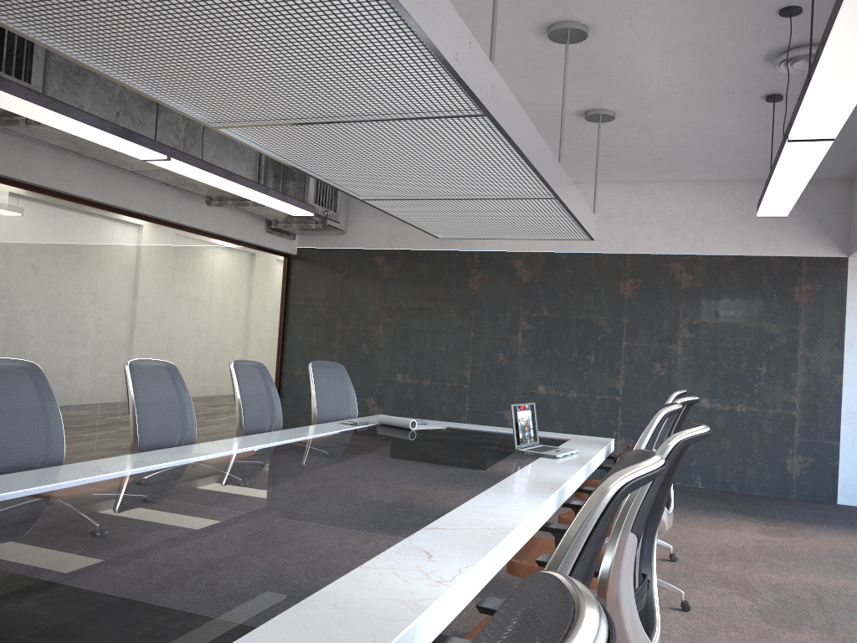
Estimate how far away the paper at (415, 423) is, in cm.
541.8
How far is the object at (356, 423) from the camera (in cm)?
527.1
